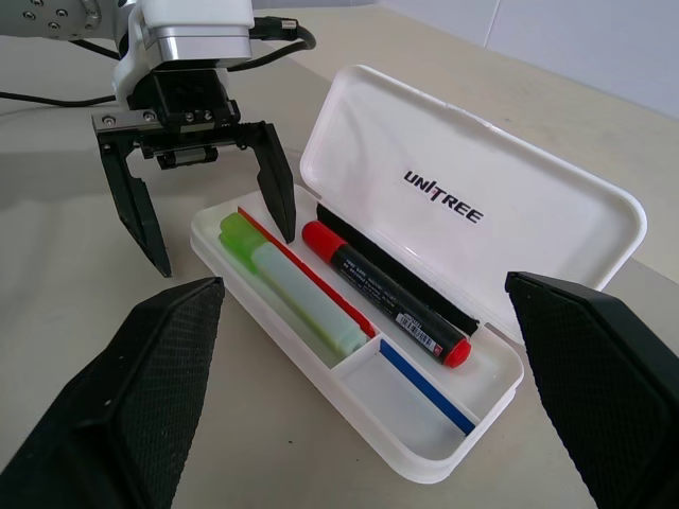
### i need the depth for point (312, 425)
Around 7.4 inches

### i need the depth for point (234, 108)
Around 9.4 inches

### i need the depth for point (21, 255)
Around 9.7 inches

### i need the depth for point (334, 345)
Around 8.3 inches

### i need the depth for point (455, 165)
Around 8.7 inches

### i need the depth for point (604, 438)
Around 2.6 inches

